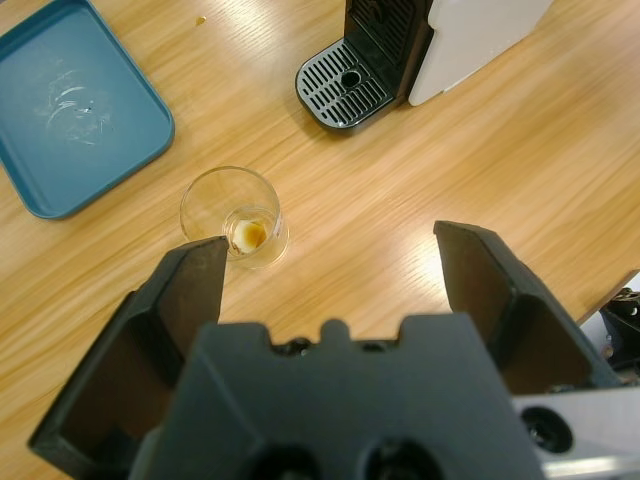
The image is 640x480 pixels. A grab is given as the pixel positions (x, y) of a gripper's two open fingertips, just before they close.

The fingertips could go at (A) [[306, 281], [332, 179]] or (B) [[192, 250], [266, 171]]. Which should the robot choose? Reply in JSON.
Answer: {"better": "B", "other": "misses"}

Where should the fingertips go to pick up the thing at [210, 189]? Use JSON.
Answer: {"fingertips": [[254, 209], [280, 183]]}

